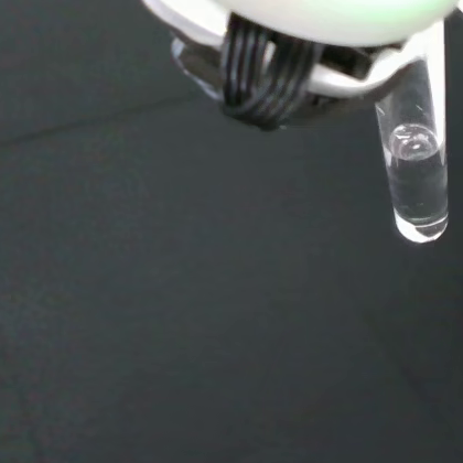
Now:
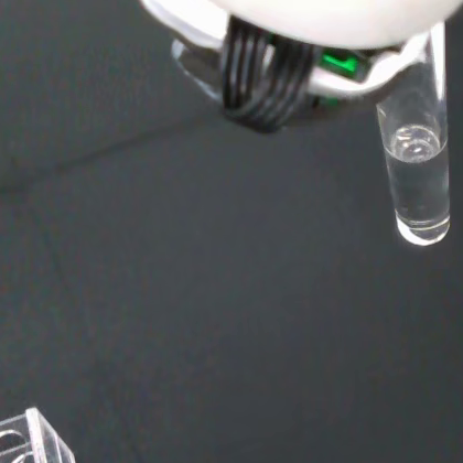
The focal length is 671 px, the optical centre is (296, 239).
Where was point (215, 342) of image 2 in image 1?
[128, 335]
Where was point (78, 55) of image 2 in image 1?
[18, 36]
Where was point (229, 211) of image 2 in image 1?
[157, 205]
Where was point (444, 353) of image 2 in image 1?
[356, 359]
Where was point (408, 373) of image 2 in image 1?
[319, 377]
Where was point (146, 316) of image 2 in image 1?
[59, 305]
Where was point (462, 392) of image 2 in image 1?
[369, 399]
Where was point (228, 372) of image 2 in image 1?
[138, 366]
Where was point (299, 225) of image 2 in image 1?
[226, 224]
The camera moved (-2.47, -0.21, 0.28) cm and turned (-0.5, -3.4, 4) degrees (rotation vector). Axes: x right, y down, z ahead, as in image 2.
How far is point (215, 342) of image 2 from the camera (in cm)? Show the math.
In image 1: (128, 335)
Lens distortion: small
With the camera's turn undone = (128, 335) rotated by (0.5, 3.4, -4) degrees = (177, 338)
Parallax in x = 177 - 215 = -38 px
Pixels from centre = 177 - 296 = -119 px
Depth = (focal length * move right - pixels from centre * move ahead) / parallax = (671 * (-2.47) - (-119) * 0.28) / (-38) = (-1657.37 - (-33.32)) / (-38) = -1624.05 / (-38) = 42.7 cm
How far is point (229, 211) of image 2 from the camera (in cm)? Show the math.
In image 1: (157, 205)
Lens distortion: small
With the camera's turn undone = (157, 205) rotated by (0.5, 3.4, -4) degrees = (196, 208)
Parallax in x = 196 - 229 = -33 px
Pixels from centre = 196 - 296 = -100 px
Depth = (focal length * move right - pixels from centre * move ahead) / parallax = (671 * (-2.47) - (-100) * 0.28) / (-33) = (-1657.37 - (-28)) / (-33) = -1629.37 / (-33) = 49.4 cm
